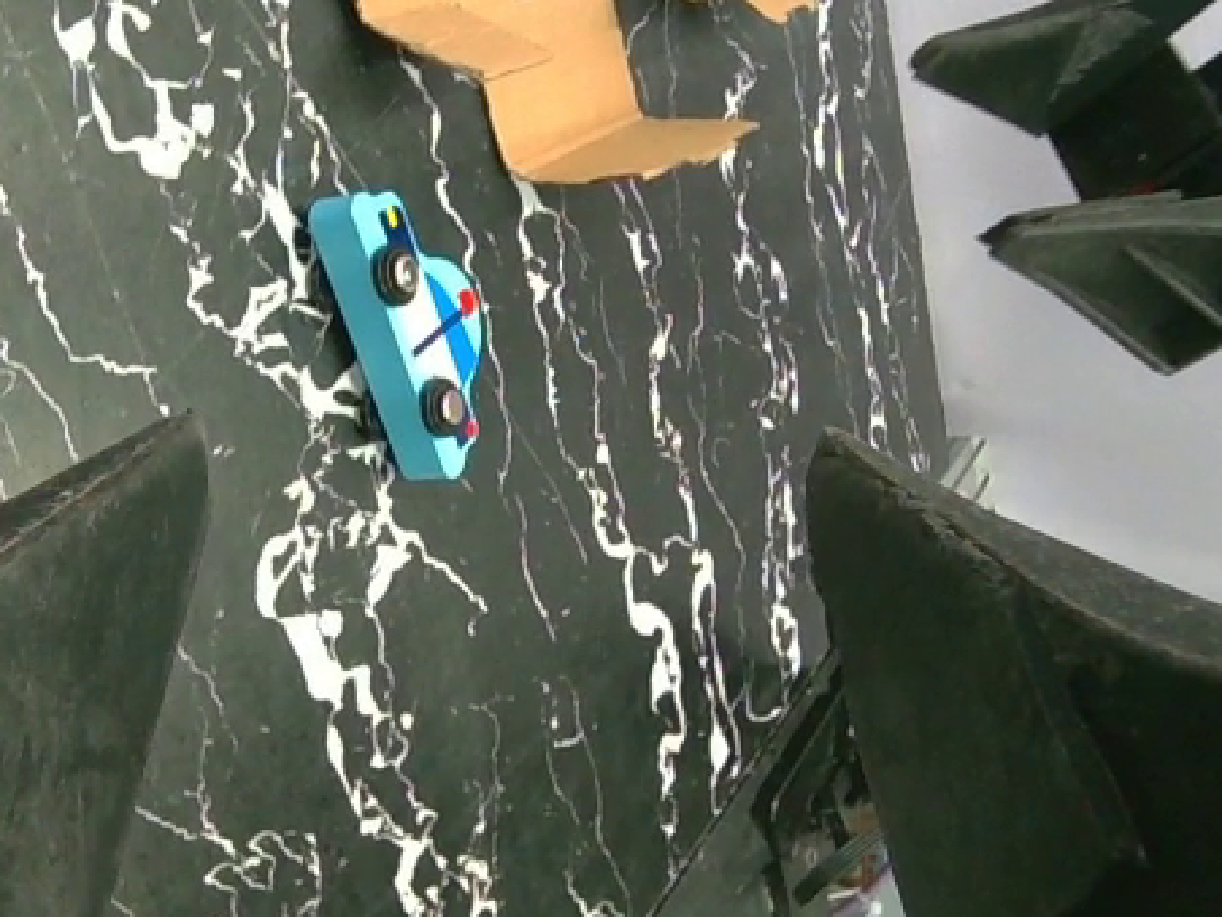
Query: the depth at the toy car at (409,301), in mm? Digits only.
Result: 272
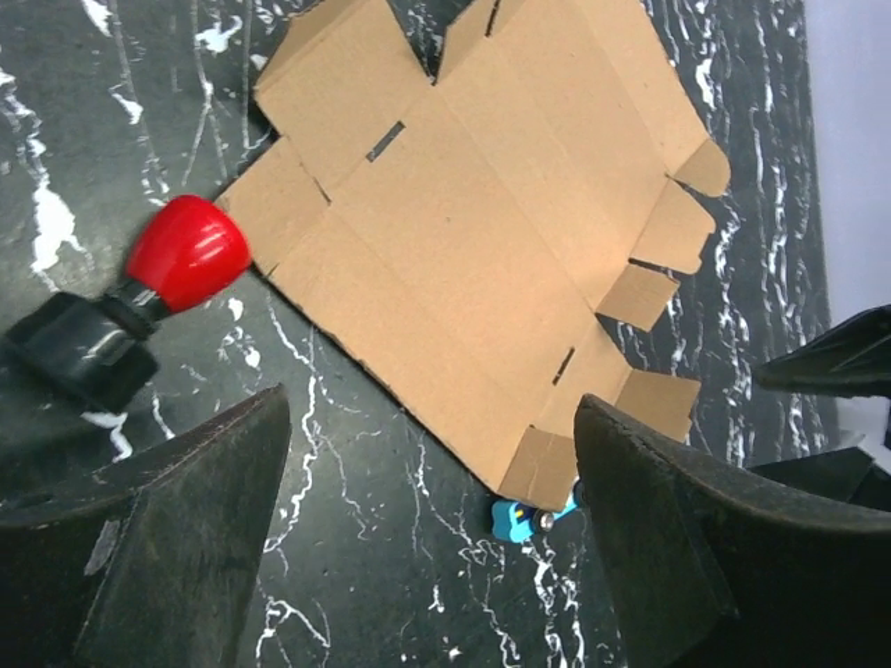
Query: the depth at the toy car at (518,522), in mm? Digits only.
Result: 297
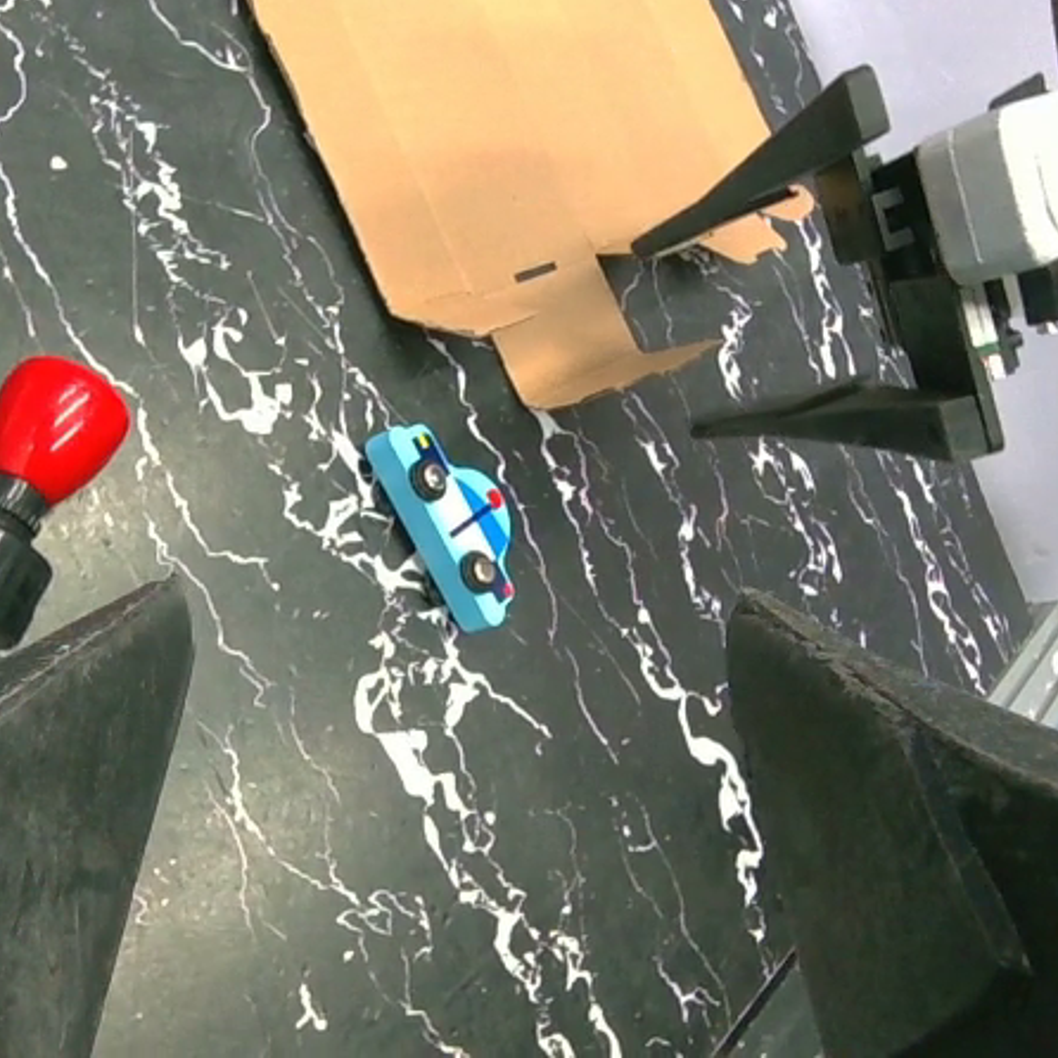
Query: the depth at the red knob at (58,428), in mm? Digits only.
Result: 250
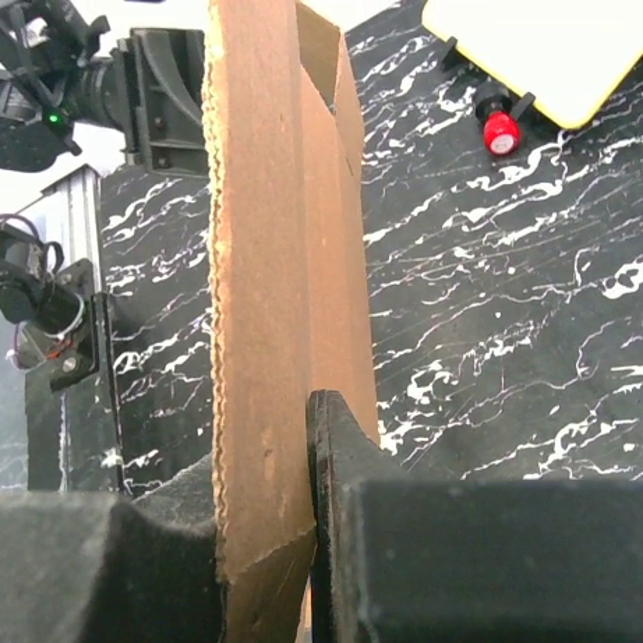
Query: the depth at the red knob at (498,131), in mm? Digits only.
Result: 562
